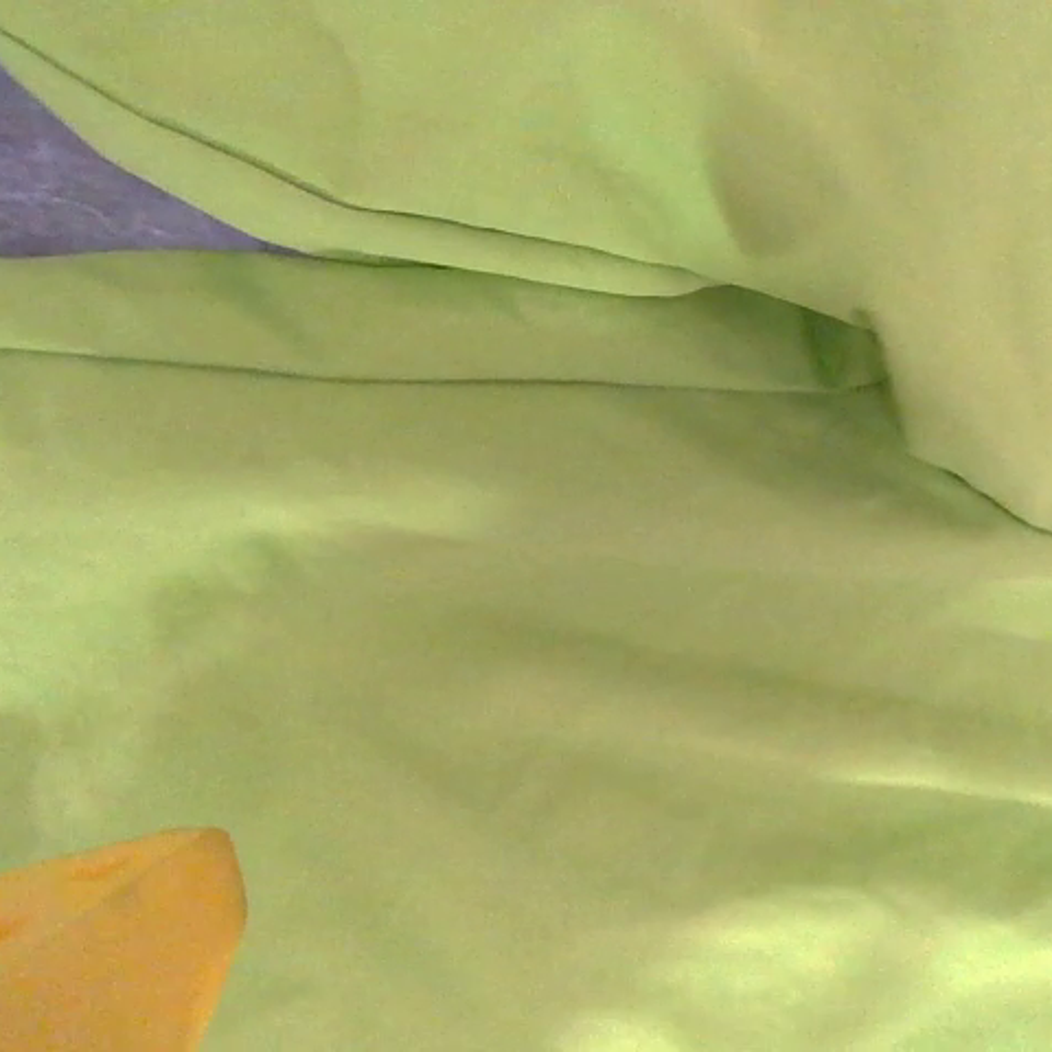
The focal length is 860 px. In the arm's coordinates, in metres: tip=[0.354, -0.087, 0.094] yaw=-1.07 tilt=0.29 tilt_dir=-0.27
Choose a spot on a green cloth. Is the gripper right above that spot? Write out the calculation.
Green cloth: pixel (551, 579)
Going straight down, the gripper lands at: (581, 607)
Gap right in the image ≈ -0.006 m
Gap up in the image ≈ 0.006 m
Image right, in the arm's axes = (cos(yaw), sin(yaw)) = (cos(-1.07), sin(-1.07)) = (0.480, -0.877)
Image up, in the arm's axes = (-sin(yaw), cos(yaw)) = (0.877, 0.480)
Move = gap right × image right + gap up × image up = -0.006 × (0.480, -0.877) + 0.006 × (0.877, 0.480) = (0.002, 0.008) m
Target = tip + move = (0.354, -0.087) + (0.002, 0.008) = (0.356, -0.079) m
Length of the move = √(0.002² + 0.008²) = 0.008 m
Lined up (within 0.02 m)? 0.008 < 0.02, so yes
